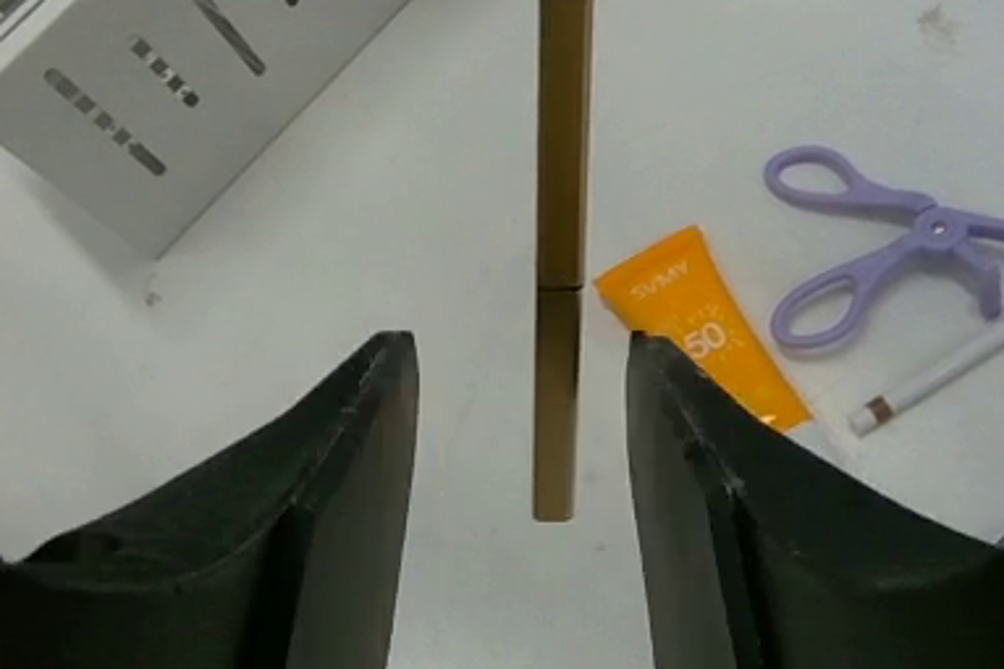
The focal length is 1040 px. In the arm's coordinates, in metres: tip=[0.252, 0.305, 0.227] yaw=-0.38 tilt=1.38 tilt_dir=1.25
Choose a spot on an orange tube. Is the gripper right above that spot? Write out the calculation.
Orange tube: pixel (669, 292)
Spot straight below the gripper: (713, 602)
Error right in the image ≈ -0.006 m
Error up in the image ≈ 0.105 m
Image right, in the arm's axes = (cos(yaw), sin(yaw)) = (cos(-0.38), sin(-0.38)) = (0.929, -0.371)
Image up, in the arm's axes = (-sin(yaw), cos(yaw)) = (0.371, 0.929)
Move = error right × image right + error up × image up = -0.006 × (0.929, -0.371) + 0.105 × (0.371, 0.929) = (0.033, 0.100) m
New position = tip + move = (0.252, 0.305) + (0.033, 0.100) = (0.285, 0.405) m
Length of the move = √(0.033² + 0.100²) = 0.105 m
Lined up (within 0.02 m)? 0.105 ≥ 0.02, so no
